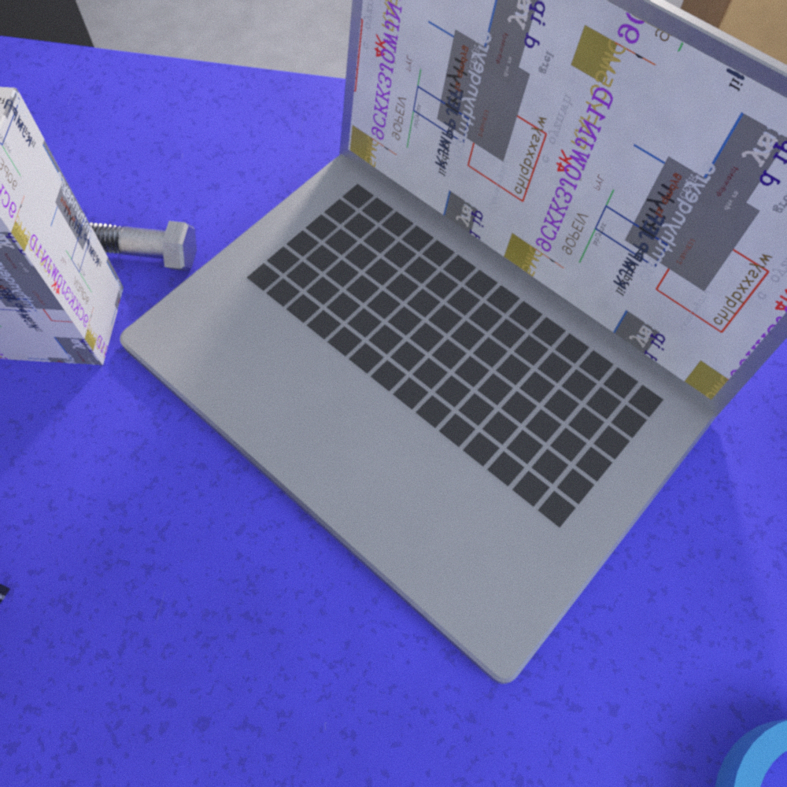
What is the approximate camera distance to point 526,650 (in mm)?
415

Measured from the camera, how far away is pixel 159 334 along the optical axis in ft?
1.643

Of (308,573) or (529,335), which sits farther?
(529,335)

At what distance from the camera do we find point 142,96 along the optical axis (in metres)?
0.613

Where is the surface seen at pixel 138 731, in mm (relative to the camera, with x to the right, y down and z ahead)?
(-136, 179, 406)

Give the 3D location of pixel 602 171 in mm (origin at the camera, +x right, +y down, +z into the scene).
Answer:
(117, -125, 429)

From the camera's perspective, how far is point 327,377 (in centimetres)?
48.8

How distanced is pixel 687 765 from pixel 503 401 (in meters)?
0.223

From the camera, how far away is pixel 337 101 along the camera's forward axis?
612 mm

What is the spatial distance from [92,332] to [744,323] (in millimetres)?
390

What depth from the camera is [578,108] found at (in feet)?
1.362

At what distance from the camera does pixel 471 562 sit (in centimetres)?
43.6

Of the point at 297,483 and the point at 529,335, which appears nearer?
the point at 297,483

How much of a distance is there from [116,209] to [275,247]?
129mm

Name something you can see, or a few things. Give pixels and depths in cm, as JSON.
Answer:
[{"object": "bolt", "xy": [151, 242], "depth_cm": 51.9}]

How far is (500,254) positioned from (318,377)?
15.2 centimetres

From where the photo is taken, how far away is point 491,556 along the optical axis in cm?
43.7

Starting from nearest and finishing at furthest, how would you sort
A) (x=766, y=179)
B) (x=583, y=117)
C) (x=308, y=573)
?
(x=766, y=179) → (x=583, y=117) → (x=308, y=573)
